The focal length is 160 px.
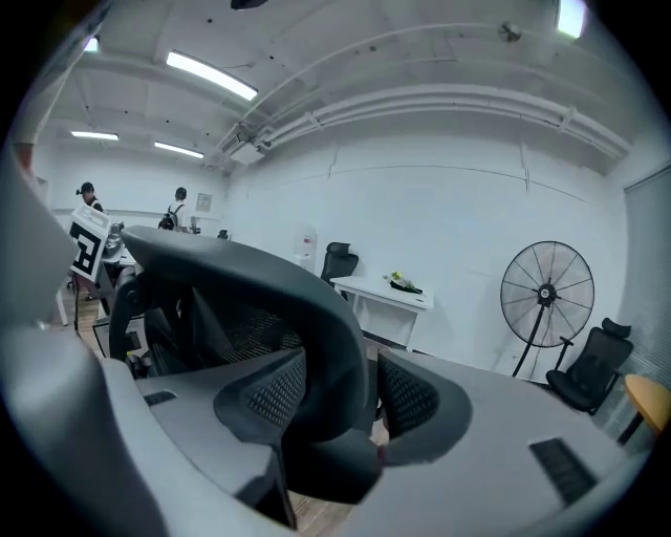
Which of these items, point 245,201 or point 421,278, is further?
point 245,201

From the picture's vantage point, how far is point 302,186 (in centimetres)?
287.9

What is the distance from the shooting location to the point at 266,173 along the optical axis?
11.835ft

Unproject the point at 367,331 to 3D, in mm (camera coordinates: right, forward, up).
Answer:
(485, 2218, -949)

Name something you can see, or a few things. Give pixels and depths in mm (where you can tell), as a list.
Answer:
- white desk [394,294]: 1525 mm
- standing fan [545,294]

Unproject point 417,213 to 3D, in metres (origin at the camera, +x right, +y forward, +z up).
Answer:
(1.054, 1.805, 0.697)

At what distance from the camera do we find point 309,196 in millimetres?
2767

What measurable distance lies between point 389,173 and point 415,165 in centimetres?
38.3

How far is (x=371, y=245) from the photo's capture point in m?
2.149

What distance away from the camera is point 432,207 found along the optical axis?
1.704 m

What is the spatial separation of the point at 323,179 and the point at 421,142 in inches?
67.22

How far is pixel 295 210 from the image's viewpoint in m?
2.978

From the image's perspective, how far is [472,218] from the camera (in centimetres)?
145.4

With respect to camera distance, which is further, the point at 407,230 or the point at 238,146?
the point at 238,146

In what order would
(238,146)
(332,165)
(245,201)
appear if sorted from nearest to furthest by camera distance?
1. (332,165)
2. (238,146)
3. (245,201)

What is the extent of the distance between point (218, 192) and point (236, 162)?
1.474 m

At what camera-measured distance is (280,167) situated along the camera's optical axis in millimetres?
3296

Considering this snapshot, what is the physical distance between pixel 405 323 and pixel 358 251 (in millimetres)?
1201
